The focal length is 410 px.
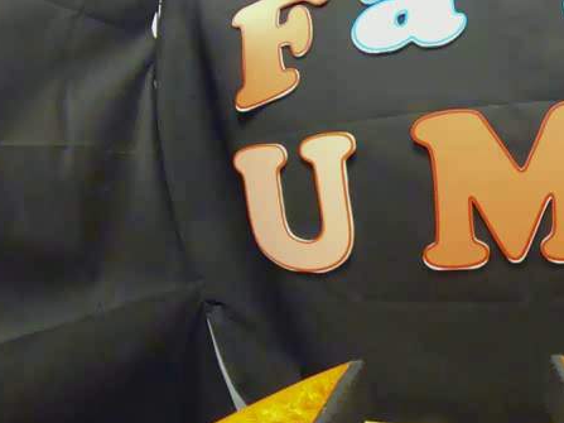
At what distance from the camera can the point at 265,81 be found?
911mm

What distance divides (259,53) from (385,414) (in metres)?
1.007

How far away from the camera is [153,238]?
1.028 metres

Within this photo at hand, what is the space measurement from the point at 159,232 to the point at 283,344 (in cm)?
46.0

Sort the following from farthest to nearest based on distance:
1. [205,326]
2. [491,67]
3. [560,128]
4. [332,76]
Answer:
[205,326] → [332,76] → [491,67] → [560,128]

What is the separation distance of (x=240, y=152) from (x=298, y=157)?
7.24 inches

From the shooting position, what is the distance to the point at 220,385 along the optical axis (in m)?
1.095

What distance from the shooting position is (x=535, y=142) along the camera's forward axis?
546 millimetres

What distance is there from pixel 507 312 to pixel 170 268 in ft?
2.712

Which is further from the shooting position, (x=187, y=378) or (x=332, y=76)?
(x=187, y=378)

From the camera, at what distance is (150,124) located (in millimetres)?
1098

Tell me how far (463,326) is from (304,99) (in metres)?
0.620

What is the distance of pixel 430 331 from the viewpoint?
706 mm

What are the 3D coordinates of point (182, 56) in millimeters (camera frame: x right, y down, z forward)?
(-336, -495, 1104)

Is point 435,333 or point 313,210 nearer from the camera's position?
point 435,333

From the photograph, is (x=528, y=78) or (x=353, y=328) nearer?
(x=528, y=78)

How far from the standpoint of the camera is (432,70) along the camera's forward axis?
0.660m

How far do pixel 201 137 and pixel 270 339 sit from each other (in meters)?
0.631

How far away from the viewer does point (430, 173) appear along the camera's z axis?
67.2 centimetres

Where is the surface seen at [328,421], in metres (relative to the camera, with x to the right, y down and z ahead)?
(0.008, 0.074, 0.112)

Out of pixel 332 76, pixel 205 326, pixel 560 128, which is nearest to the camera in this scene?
pixel 560 128

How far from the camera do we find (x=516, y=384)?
612mm

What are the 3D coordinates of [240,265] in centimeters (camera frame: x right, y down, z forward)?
(-11.6, 15.9, 106.1)
